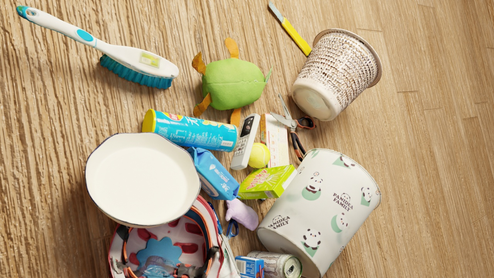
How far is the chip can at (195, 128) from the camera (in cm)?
80.3
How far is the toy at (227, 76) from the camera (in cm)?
87.6
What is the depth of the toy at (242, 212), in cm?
85.3
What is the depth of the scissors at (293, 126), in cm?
100.0
